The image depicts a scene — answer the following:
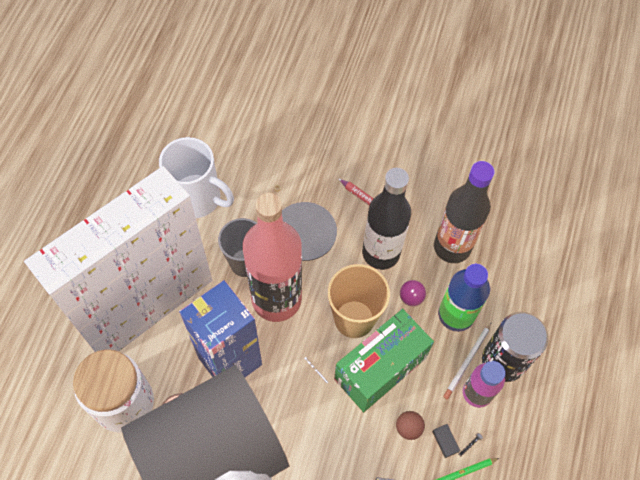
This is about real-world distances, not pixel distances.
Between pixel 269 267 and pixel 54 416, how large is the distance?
15.34 inches

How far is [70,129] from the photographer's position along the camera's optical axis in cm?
132.2

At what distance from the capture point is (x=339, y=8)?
144.2 centimetres

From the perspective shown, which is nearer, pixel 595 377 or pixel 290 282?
pixel 290 282

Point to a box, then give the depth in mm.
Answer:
(126, 263), 981 mm

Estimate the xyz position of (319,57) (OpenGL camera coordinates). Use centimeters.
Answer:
(-0.1, 31.8, -139.5)

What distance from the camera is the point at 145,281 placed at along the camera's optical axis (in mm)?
1054

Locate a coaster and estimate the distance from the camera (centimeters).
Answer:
(312,228), 124.8 centimeters

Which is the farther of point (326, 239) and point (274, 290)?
point (326, 239)

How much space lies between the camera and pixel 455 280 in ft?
3.579

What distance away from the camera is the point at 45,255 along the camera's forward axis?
3.044 ft

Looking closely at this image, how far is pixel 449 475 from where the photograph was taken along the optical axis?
1086 millimetres

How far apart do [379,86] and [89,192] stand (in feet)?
1.688

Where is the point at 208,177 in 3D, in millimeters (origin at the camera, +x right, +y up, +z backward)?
(-164, 92, -1174)

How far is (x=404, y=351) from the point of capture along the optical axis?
3.556 ft

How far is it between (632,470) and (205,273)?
660mm

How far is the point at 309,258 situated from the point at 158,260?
0.271 metres

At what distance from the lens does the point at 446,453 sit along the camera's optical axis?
109.3 cm
